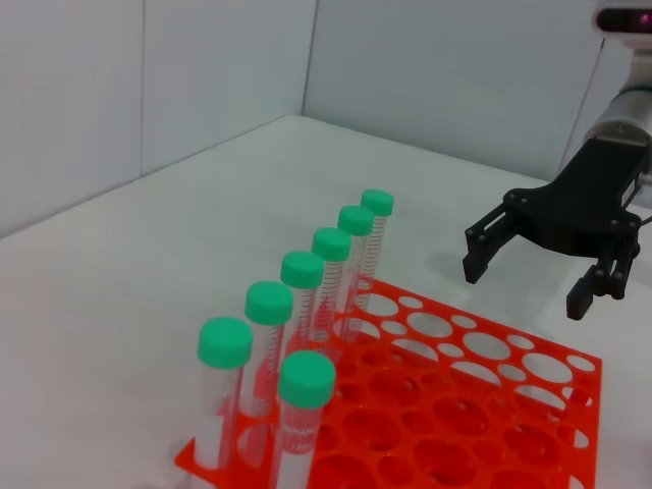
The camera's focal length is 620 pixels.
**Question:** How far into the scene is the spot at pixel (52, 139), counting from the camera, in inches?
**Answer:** Looking through the camera, the spot at pixel (52, 139) is about 20.4 in away.

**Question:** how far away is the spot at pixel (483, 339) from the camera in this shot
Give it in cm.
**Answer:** The z-distance from the camera to the spot at pixel (483, 339) is 45.5 cm.

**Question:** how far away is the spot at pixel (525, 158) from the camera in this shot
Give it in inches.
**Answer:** From where the picture was taken, the spot at pixel (525, 158) is about 34.2 in away.

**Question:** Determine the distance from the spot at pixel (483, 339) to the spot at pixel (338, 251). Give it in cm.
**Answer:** A straight line from the spot at pixel (483, 339) to the spot at pixel (338, 251) would be 18.4 cm long.

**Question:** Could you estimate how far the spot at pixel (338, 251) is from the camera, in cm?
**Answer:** The spot at pixel (338, 251) appears at a camera distance of 32.2 cm.

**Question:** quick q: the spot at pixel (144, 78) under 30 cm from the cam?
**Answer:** no

